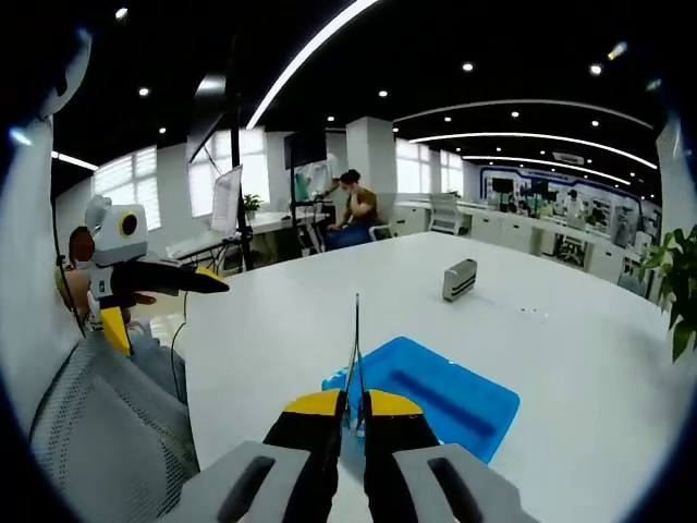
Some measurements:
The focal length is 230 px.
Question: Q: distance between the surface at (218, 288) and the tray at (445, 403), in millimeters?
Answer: I'd say 297 millimeters.

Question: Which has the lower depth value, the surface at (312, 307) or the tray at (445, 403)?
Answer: The closer one is the tray at (445, 403).

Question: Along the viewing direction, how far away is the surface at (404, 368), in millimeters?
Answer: Its depth is about 266 millimeters.

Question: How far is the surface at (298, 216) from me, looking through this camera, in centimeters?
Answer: Somewhere near 224.1 centimeters.

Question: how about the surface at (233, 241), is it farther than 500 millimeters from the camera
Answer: yes

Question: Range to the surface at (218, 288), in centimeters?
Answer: Depth: 24.2 centimeters.

